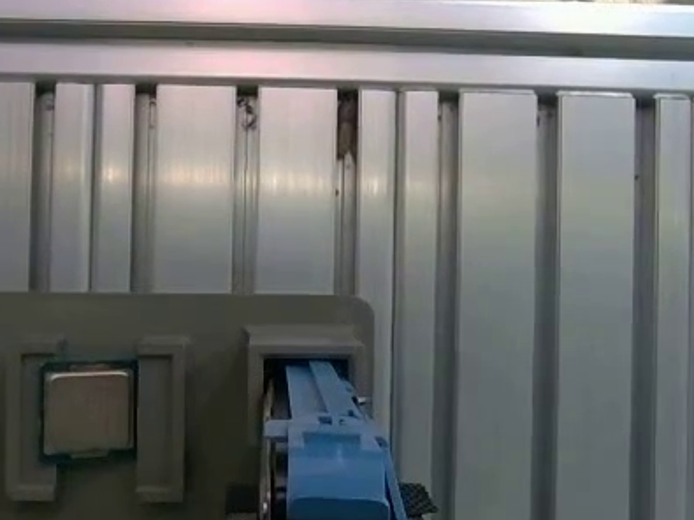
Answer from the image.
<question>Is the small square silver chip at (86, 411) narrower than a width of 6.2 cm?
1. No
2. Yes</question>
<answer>2</answer>
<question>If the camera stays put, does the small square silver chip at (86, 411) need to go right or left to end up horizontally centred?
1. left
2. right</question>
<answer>2</answer>
